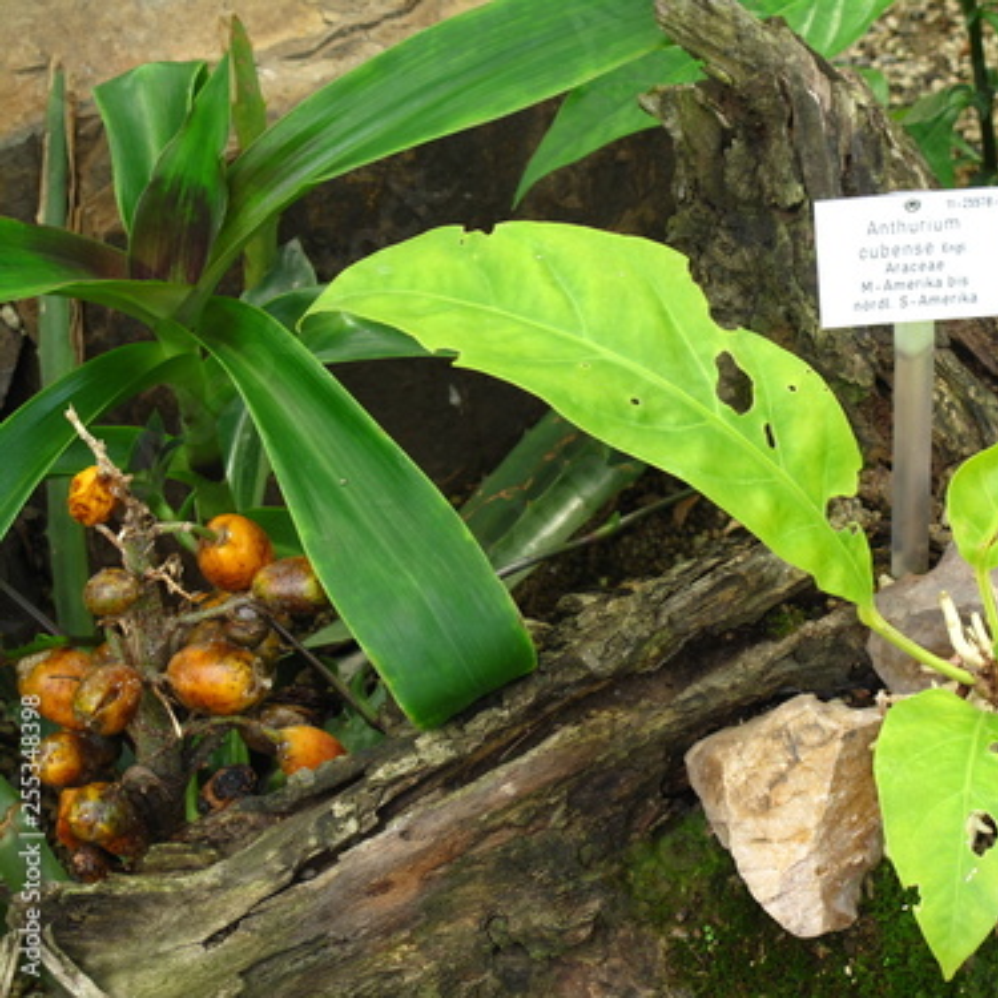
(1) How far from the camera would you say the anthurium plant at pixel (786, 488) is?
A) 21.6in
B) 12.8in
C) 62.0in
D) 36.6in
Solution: D)
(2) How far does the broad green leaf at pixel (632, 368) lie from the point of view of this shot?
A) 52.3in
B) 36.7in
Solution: B)
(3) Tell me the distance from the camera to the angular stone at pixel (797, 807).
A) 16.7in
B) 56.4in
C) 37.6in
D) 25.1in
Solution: C)
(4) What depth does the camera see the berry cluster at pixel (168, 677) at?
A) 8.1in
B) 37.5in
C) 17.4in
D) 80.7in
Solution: B)
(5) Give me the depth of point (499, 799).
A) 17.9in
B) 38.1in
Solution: B)
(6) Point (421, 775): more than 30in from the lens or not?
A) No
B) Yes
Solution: B)
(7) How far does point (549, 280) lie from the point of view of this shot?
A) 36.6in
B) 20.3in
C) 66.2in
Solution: A)
